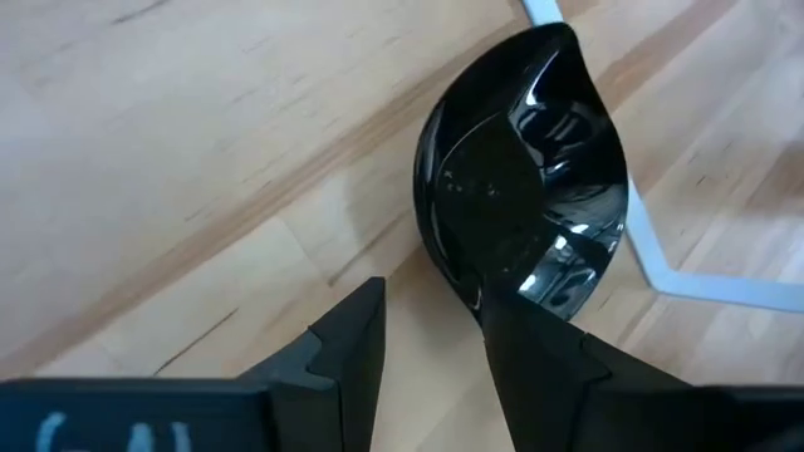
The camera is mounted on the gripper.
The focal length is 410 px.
How far must the arm move sideways so the gripper is aligned with the white stand near <738, 290>, in cm? Tell me briefly.
=> That's 17.4 centimeters right.
If the hand keeps moving straight where it points, how far until the fingertips are level with the white stand near <738, 290>, in cm? Tell me briefly.
=> Approximately 10.2 centimeters.
